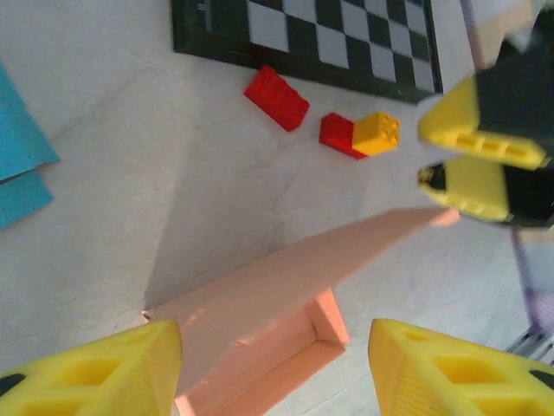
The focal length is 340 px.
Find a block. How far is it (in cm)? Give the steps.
Pixel: (268, 90)
Opposite edges: (254, 78), (302, 120)
Size in the image = √((302 − 254)² + (120 − 78)²) = 64 px
Real size ≈ 6.2 cm
Distance = focal length × real size ÷ size in the image = 340 × 6.2 ÷ 64 = 32.9 cm
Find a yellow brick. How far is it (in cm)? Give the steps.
Pixel: (376, 132)
Opposite edges: (354, 134), (398, 134)
Size in the image = 398 − 354 = 44 px
Real size ≈ 4.6 cm
Distance = focal length × real size ÷ size in the image = 340 × 4.6 ÷ 44 = 35.5 cm
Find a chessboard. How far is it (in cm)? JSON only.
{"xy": [374, 47], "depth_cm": 39.4}
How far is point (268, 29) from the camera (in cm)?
31.3
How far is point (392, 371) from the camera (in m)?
0.076
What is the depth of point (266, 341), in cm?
31.1
